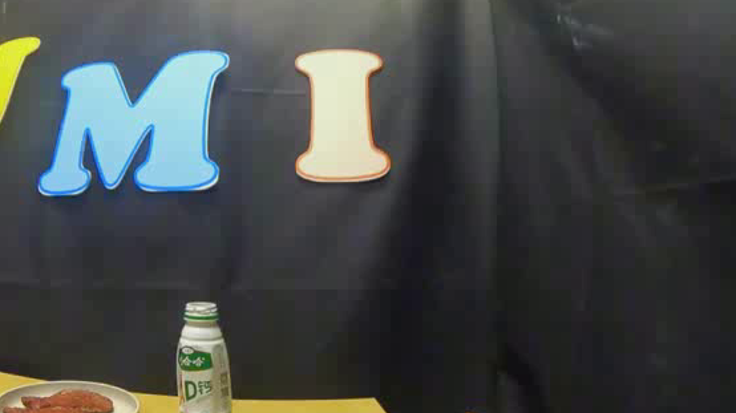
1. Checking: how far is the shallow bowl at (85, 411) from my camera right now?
40.3 centimeters.
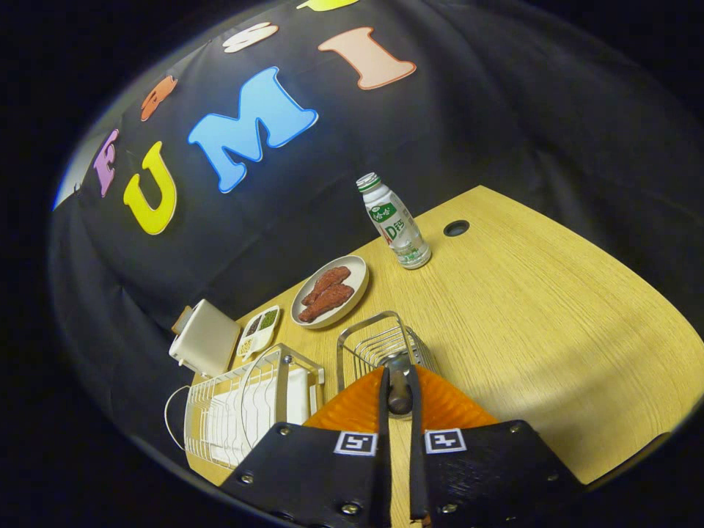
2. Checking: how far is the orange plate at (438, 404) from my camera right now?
8.7 centimeters.
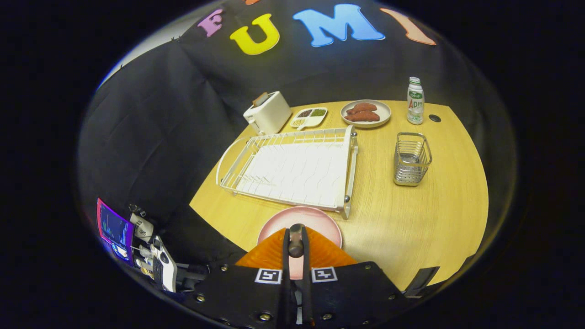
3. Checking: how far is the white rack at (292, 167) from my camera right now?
46.2 centimeters.
